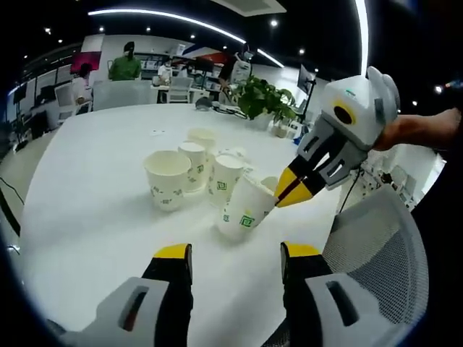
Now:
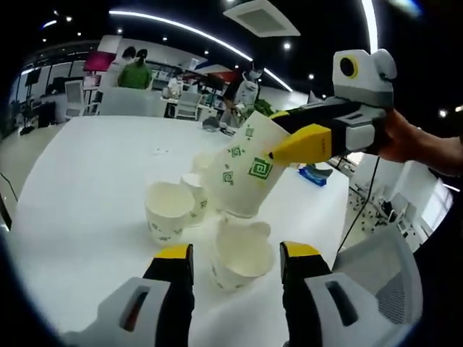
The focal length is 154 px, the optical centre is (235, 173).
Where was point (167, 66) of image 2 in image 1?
[154, 55]
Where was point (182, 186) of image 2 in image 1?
[180, 153]
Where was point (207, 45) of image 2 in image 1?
[193, 29]
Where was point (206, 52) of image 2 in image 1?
[192, 36]
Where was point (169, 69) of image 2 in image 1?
[156, 58]
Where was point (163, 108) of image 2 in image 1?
[155, 96]
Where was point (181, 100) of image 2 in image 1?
[172, 85]
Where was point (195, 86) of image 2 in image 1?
[184, 70]
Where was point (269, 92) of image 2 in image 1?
[261, 69]
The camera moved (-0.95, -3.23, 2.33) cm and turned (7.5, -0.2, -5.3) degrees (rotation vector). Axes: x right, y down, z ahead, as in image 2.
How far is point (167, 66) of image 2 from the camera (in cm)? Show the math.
Same point in image 1: (154, 55)
Lens distortion: too large to triangulate
Estimated depth ≈ 369.4 cm
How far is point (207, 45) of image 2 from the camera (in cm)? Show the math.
Same point in image 1: (193, 29)
Lens distortion: too large to triangulate
Estimated depth ≈ 361.7 cm
